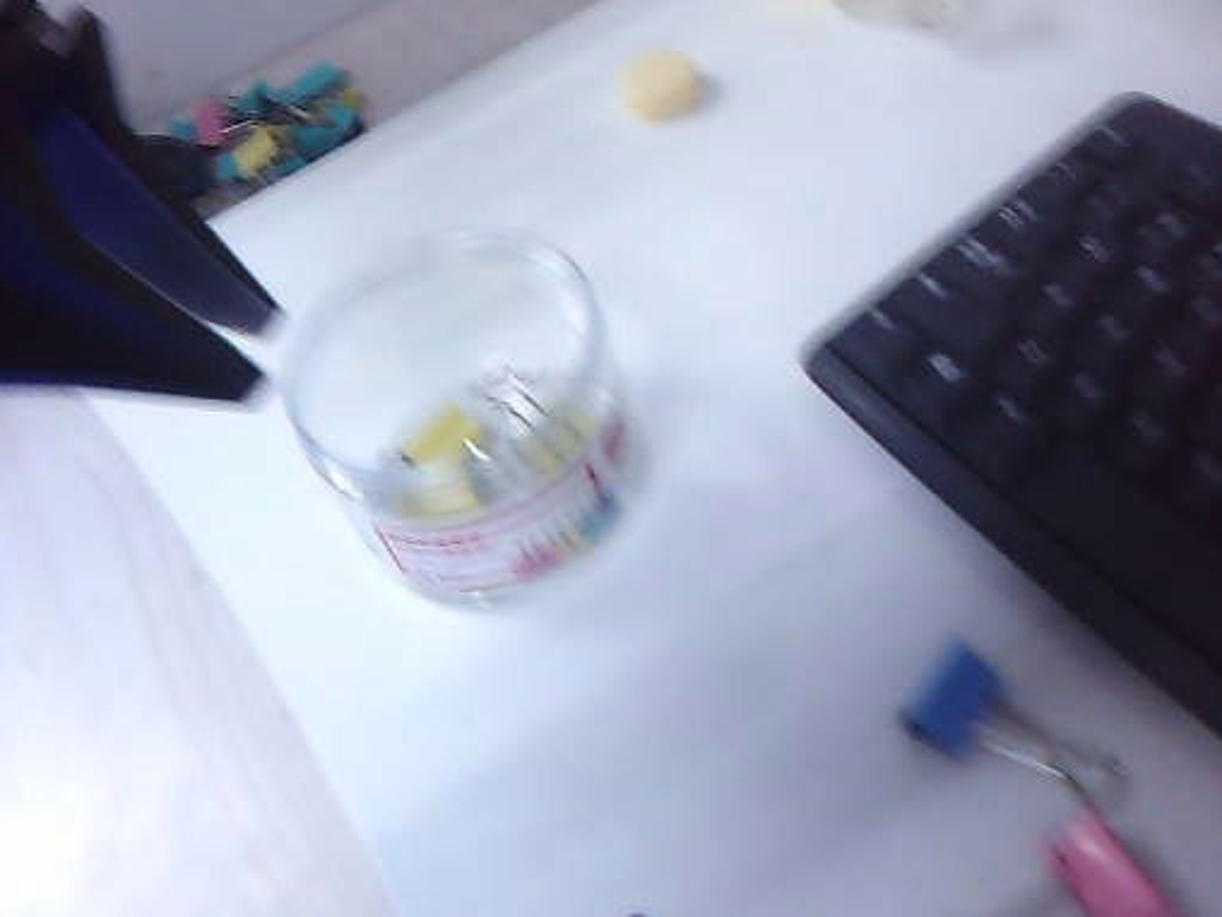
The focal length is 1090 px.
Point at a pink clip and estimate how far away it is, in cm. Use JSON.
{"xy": [1098, 867], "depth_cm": 25.1}
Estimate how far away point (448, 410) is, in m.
0.393
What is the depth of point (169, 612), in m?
0.452
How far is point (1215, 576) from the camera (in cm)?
26.8
